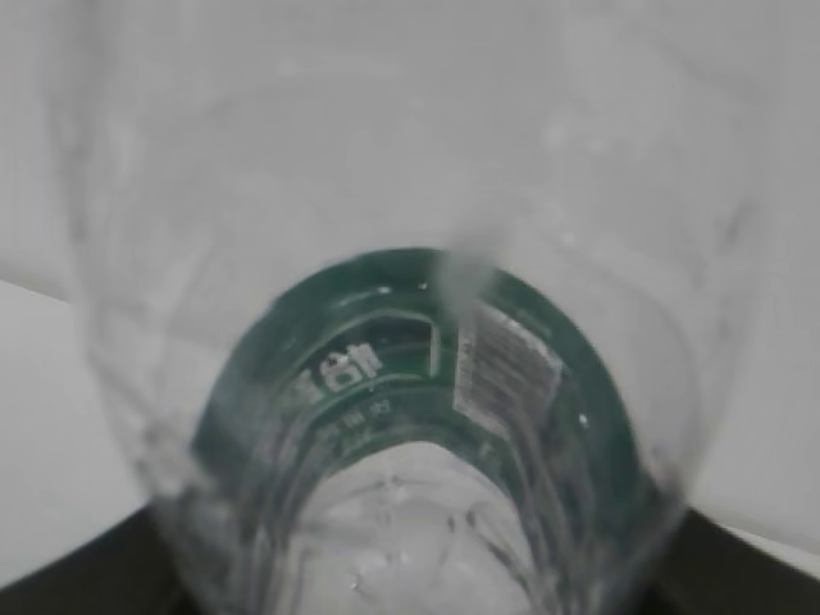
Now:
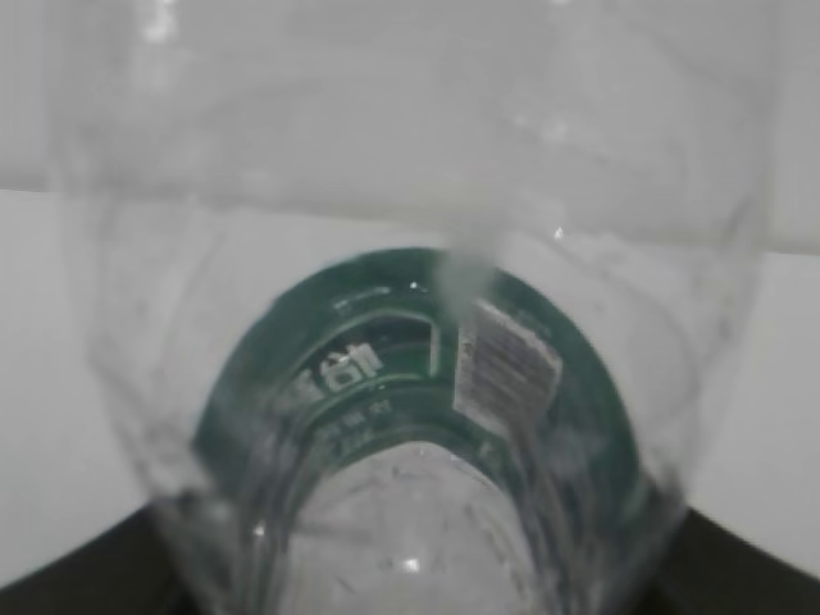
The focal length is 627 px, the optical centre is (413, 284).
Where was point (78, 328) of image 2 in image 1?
[101, 446]
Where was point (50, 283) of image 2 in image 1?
[87, 399]
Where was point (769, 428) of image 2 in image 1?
out of view
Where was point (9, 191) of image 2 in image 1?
[71, 306]
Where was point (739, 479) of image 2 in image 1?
out of view
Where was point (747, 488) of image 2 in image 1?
out of view
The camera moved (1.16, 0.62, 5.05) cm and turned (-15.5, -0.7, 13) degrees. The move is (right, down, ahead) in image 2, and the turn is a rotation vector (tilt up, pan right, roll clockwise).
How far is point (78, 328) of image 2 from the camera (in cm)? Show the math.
Match in image 1: (101, 446)
Lens distortion: small
Without the rotation = (101, 446) rotated by (15.5, 0.7, -13) degrees = (148, 335)
Parallax in x = 148 − 78 = 70 px
Pixels from centre = 148 − 413 = -265 px
Depth = (focal length × move right − pixels from centre × move ahead) ÷ parallax = (627 × 1.16 − (-265) × 5.05) ÷ 70 = (727.32 − (-1338.25)) ÷ 70 = 2065.57 ÷ 70 = 29.5 cm
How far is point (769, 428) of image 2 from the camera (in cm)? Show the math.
Match in image 1: out of view, so can't triangulate
Depth ≈ 27.2 cm
